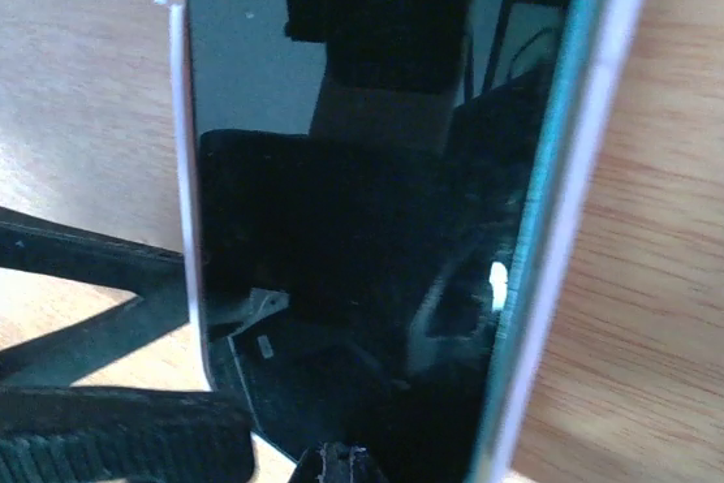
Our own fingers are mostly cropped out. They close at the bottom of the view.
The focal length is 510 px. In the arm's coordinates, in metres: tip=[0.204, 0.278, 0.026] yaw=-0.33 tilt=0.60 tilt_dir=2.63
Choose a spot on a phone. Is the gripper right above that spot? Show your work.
Phone: at (388, 142)
Spot straight below the gripper: (355, 456)
Gap right in the image ≈ 0.005 m
Gap up in the image ≈ 0.059 m
Image right, in the arm's axes = (cos(yaw), sin(yaw)) = (cos(-0.33), sin(-0.33)) = (0.946, -0.324)
Image up, in the arm's axes = (-sin(yaw), cos(yaw)) = (0.324, 0.946)
Move = gap right × image right + gap up × image up = 0.005 × (0.946, -0.324) + 0.059 × (0.324, 0.946) = (0.024, 0.054) m
New position = tip + move = (0.204, 0.278) + (0.024, 0.054) = (0.228, 0.332) m
Length of the move = √(0.024² + 0.054²) = 0.059 m
Lined up (within 0.02 m)? 0.059 ≥ 0.02, so no
